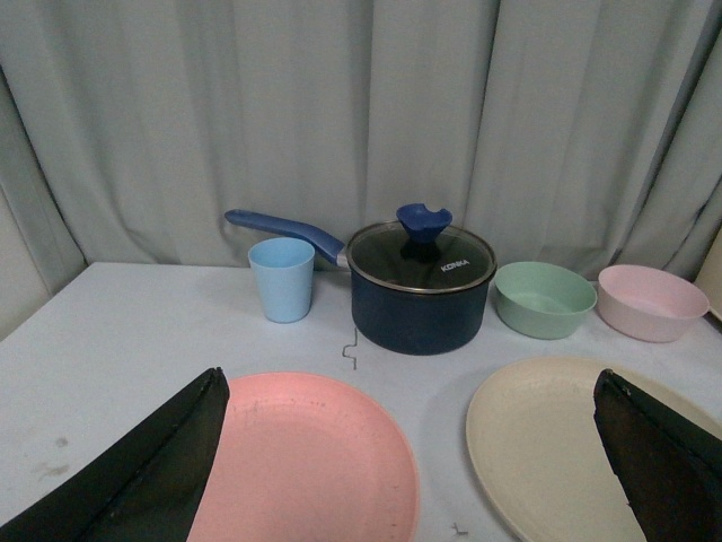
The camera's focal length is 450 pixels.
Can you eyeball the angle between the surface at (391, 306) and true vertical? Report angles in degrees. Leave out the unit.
7
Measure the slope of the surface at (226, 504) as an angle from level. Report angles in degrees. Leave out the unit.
2
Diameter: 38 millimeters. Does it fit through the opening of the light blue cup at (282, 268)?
Yep
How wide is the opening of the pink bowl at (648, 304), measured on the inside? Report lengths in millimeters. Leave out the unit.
118
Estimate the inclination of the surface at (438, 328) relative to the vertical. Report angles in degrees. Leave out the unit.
5
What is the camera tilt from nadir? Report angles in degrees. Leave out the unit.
59
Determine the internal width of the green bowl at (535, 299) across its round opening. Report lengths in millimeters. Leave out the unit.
114
